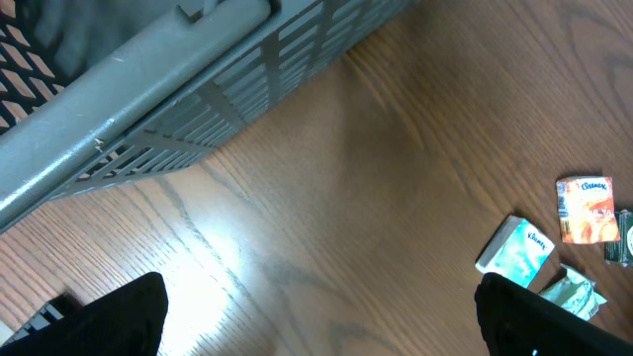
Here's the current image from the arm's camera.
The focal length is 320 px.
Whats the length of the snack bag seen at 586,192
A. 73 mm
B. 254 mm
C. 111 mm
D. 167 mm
A.

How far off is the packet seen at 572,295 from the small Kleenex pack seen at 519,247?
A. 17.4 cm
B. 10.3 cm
B.

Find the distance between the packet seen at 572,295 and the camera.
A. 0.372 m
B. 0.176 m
A.

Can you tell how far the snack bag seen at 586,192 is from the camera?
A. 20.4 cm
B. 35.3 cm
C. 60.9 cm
B.

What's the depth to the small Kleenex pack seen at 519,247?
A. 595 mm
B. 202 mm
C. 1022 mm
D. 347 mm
D.

